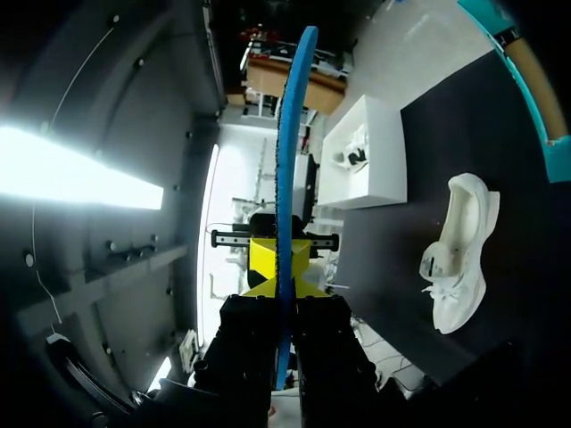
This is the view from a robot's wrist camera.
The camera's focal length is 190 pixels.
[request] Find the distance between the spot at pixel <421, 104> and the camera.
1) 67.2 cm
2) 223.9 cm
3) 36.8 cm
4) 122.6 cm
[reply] 3) 36.8 cm
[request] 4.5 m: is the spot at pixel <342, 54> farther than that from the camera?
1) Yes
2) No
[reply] 2) No
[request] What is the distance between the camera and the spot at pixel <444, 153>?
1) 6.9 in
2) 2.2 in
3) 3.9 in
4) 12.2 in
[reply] 4) 12.2 in
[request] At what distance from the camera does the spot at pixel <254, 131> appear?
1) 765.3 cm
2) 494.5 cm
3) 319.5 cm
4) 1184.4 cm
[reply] 2) 494.5 cm
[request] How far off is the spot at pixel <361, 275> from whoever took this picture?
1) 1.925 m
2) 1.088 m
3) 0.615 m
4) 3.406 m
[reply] 3) 0.615 m
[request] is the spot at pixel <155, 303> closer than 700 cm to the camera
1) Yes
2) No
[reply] 1) Yes
